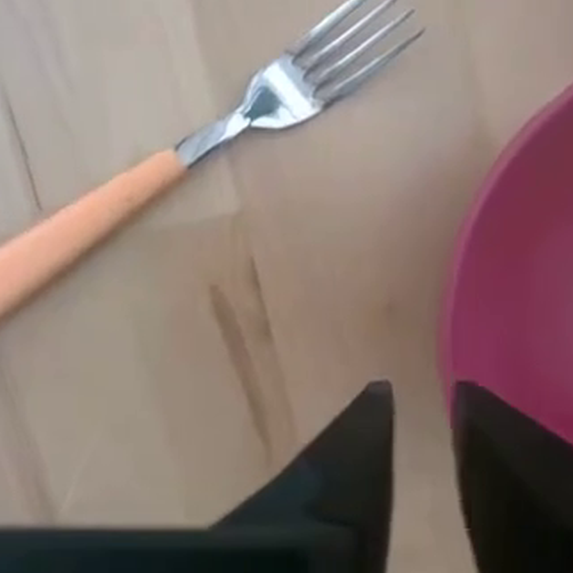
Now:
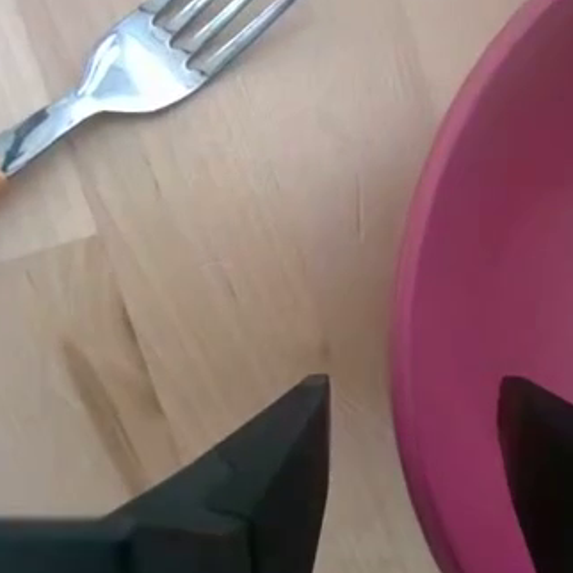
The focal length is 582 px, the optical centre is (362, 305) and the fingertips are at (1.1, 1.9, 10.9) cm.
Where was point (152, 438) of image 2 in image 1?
[263, 356]
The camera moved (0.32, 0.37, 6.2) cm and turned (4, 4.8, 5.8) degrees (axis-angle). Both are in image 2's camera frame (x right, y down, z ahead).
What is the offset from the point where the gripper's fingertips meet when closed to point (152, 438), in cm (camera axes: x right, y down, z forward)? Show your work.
In image 1: (263, 356)
Lens distortion: small
With the camera's turn undone = (263, 356) rotated by (-4, -4.8, -5.8) degrees = (219, 411)
Shift in x = 219 - 152 = 67 px
Pixels from centre = 219 - 362 = -143 px
Depth = (focal length * move right - pixels from centre * move ahead) / shift = (582 * 0.32 - (-143) * 6.2) / 67 = (186.24 - (-886.6)) / 67 = 1072.84 / 67 = 16.0 cm
Right of the camera = (x - centre x) * depth / focal length = (152 - 362) * 16.0 / 582 = -5.8 cm
Down from the camera = (y - centre y) * depth / focal length = (438 - 305) * 16.0 / 582 = 3.7 cm
Offset = (right, down, depth) - fingertips = (-5.8, 3.7, 16.0) - (1.1, 1.9, 10.9) = (-6.9, 1.8, 5.1) cm
Between the fingers? no
